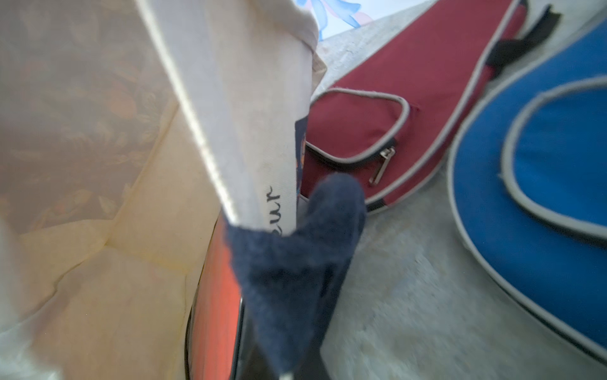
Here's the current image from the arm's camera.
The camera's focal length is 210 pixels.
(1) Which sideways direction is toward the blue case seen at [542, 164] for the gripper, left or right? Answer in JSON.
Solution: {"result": "right"}
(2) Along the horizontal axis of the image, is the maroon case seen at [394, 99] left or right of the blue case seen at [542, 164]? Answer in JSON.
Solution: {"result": "left"}
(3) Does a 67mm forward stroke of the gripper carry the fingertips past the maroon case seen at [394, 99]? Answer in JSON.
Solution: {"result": false}
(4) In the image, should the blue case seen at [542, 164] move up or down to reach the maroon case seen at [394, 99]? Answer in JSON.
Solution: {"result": "up"}
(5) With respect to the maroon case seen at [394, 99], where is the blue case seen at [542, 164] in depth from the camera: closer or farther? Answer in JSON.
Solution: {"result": "closer"}
